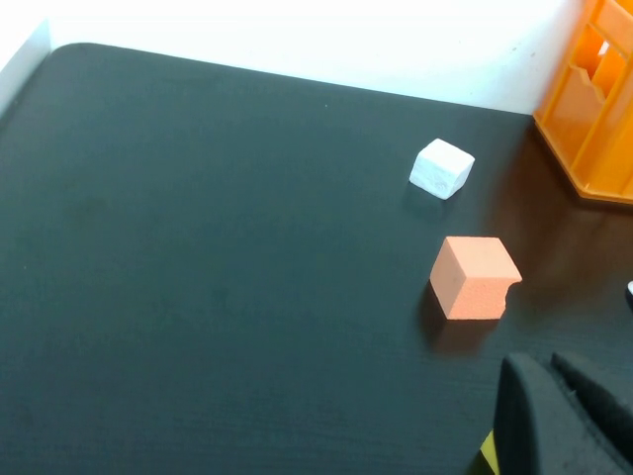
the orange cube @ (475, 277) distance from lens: 14 inches
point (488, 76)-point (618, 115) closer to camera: point (618, 115)
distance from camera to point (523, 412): 4 inches
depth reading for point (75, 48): 22 inches
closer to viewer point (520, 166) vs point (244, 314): point (244, 314)
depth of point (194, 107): 20 inches
